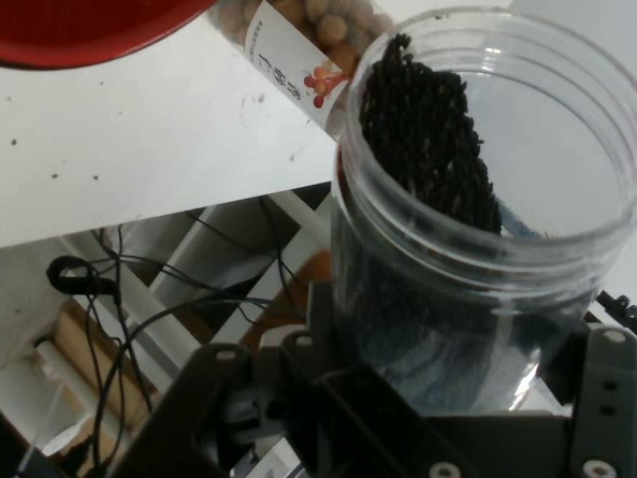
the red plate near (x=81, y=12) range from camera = 20.8 cm
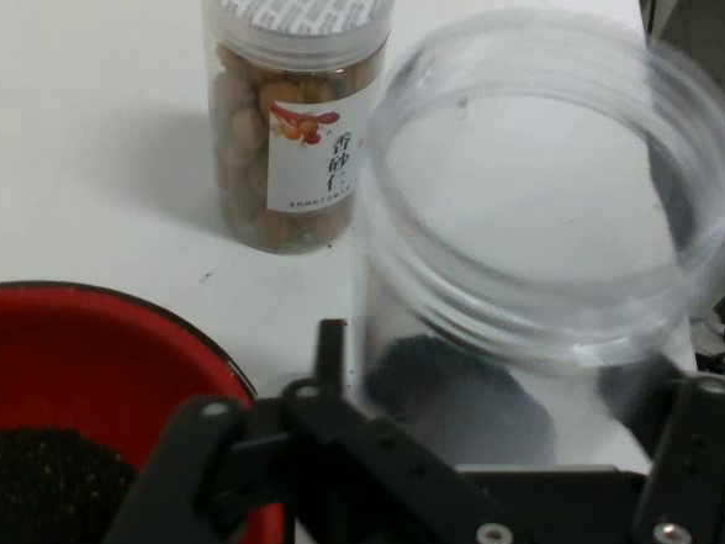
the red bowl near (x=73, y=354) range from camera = 24.2 cm
